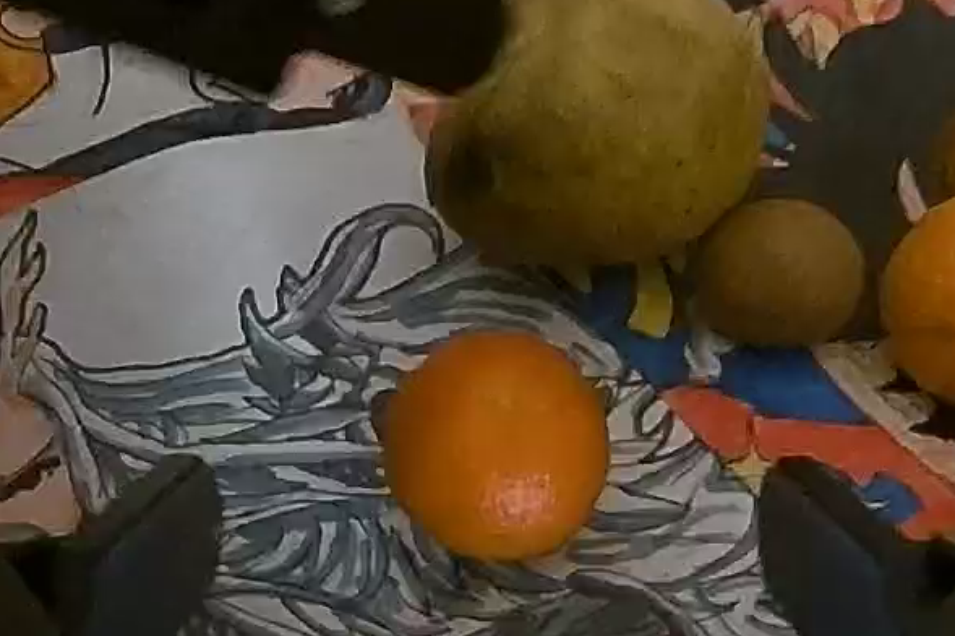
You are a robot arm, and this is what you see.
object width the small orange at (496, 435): 3.2 cm
